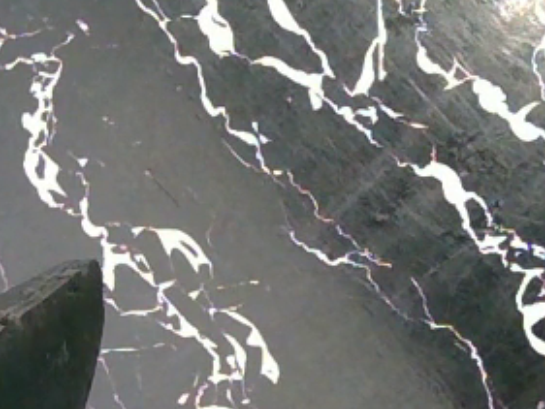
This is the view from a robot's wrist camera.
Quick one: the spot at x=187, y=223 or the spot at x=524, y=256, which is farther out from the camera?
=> spot at x=187, y=223
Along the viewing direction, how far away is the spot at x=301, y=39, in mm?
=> 313
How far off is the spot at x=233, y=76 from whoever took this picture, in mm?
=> 329
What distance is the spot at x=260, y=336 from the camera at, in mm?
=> 339
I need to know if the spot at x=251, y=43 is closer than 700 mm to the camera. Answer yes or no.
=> yes
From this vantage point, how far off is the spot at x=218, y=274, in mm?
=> 344
